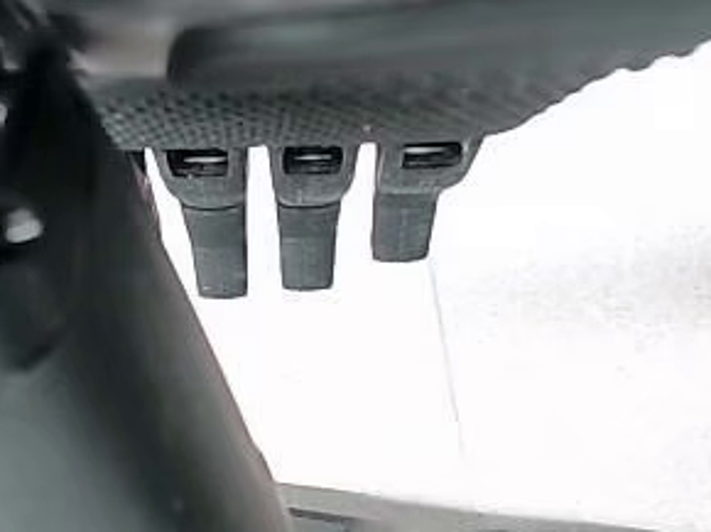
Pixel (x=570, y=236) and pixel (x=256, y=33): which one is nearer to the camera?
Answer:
Pixel (x=256, y=33), I think.
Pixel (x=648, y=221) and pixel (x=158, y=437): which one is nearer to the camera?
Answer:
Pixel (x=158, y=437), I think.
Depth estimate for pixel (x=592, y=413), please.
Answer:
Looks like 67.0 cm.
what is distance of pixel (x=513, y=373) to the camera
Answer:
68.6 cm, roughly.
